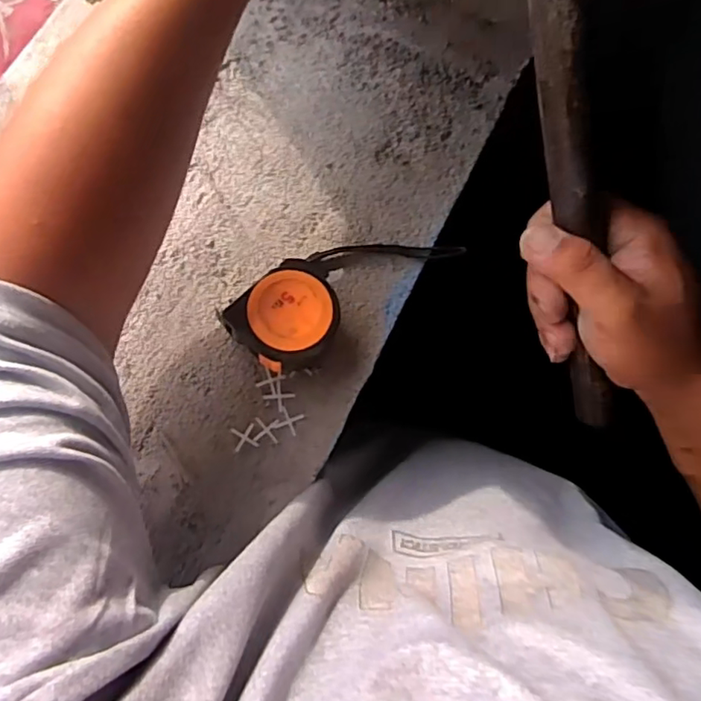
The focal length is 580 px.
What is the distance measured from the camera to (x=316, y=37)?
0.48 metres

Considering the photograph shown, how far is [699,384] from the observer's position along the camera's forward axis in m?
0.36

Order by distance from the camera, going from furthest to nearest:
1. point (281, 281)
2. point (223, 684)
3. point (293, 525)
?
point (281, 281) > point (293, 525) > point (223, 684)

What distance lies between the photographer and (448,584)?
0.36m

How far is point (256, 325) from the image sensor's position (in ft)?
1.21

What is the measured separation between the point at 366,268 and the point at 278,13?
0.24 m

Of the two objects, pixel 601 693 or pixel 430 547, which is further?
pixel 430 547

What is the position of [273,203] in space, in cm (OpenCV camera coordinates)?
(-6.0, -11.3, 43.7)

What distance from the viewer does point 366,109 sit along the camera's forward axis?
18.37 inches

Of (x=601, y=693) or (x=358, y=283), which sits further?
(x=358, y=283)

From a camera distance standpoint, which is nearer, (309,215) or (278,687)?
(278,687)

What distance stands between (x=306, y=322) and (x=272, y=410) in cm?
6.9

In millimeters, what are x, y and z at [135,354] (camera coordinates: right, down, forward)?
(-153, 3, 393)

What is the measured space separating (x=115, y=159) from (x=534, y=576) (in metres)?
0.32

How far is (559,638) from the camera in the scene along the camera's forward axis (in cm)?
29.0

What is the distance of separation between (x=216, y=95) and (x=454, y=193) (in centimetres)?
20.6

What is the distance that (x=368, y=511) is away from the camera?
409 millimetres

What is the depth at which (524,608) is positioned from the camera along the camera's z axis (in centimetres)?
32.2

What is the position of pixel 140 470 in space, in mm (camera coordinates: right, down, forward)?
(-142, 81, 376)

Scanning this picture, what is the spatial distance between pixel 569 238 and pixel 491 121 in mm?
184

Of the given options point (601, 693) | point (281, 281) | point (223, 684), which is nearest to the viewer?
point (223, 684)

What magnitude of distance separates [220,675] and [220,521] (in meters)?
0.15

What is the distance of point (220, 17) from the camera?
28.9 cm
